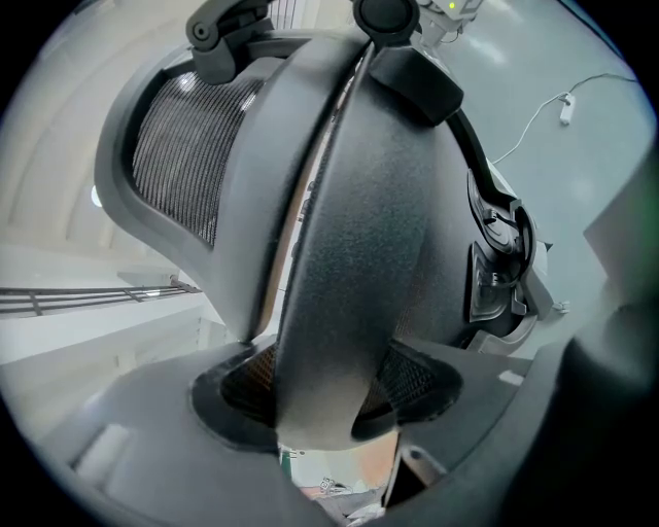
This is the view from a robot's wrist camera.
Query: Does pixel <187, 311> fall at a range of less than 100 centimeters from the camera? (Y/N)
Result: N.
